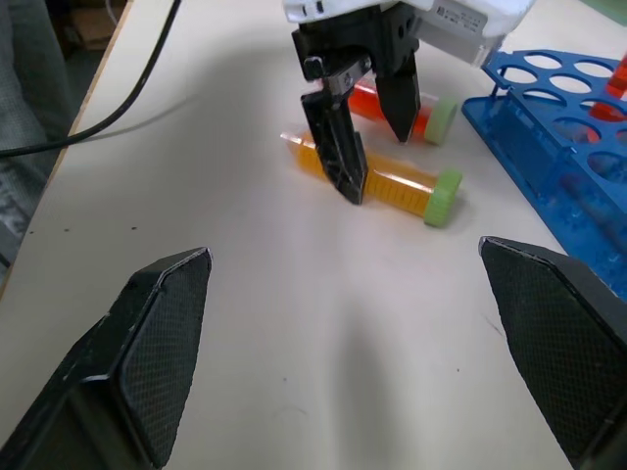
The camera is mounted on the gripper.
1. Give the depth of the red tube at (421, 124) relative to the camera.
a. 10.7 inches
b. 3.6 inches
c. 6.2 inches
a
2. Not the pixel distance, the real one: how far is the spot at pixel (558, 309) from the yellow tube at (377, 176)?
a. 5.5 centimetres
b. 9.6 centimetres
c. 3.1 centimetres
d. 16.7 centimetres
d
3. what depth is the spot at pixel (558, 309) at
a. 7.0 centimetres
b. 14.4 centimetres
a
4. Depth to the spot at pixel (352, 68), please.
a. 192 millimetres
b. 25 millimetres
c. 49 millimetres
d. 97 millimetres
a
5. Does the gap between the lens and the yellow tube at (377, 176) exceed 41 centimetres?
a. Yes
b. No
b
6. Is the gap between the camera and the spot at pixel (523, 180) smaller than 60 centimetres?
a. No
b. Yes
b
